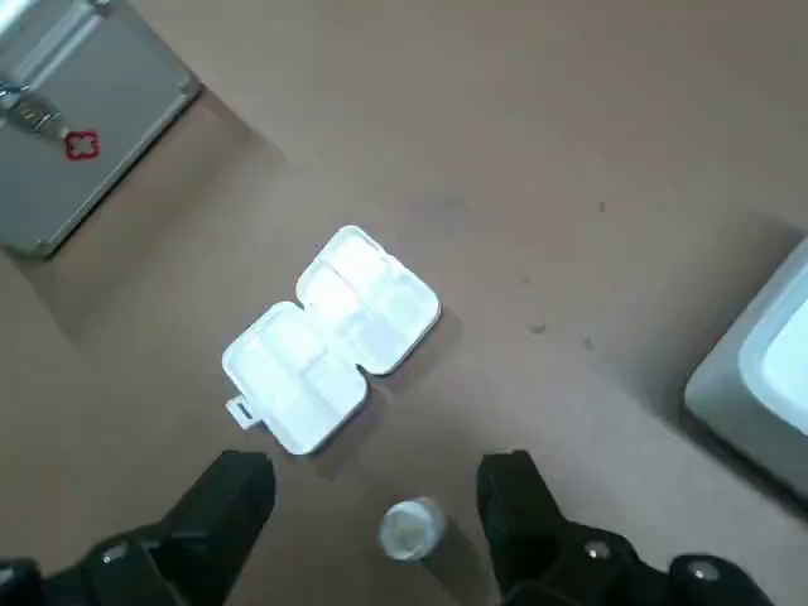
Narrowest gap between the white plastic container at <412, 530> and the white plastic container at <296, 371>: 73 mm
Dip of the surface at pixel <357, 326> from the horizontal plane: 5 degrees
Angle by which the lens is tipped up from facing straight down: 24 degrees
